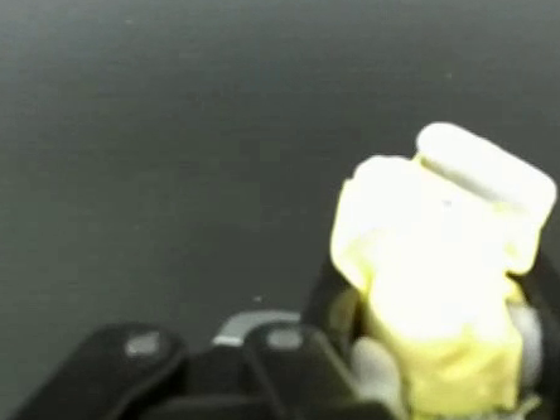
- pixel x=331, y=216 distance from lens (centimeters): 23.8
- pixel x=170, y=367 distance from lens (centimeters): 11.8
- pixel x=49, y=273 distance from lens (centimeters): 24.7
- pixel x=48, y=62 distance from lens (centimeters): 22.4
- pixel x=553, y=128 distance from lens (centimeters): 23.0
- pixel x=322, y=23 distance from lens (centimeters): 22.0
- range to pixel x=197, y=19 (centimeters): 22.0
